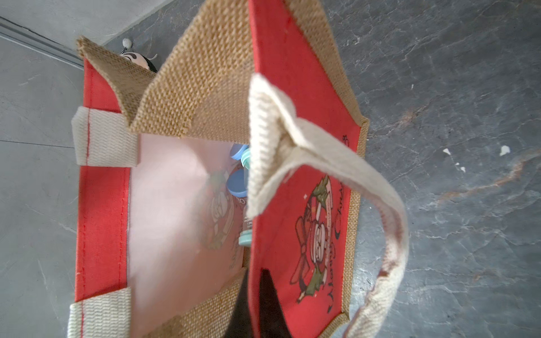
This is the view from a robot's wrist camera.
Where along the depth axis is pixel (151, 163), counting from the camera? Answer in m. Round it.
0.17 m.
How big is the depth gap between pixel (46, 95) and pixel (144, 214)? Answer in m. Round it.
0.42 m.
Tell me if pixel (427, 79) is nearer to the camera than 0.49 m. Reply YES or NO.
YES.
From the camera, how far is pixel (148, 155)? Answer in m. Round it.
0.17 m.
What's the camera's distance to pixel (107, 156)? Answer in m. Round it.
0.15 m.
Find the depth of pixel (128, 309). Answer in m. Round it.
0.15 m.
Let me check the distance from pixel (144, 214) to pixel (148, 155). Answer in m. Round it.
0.05 m.
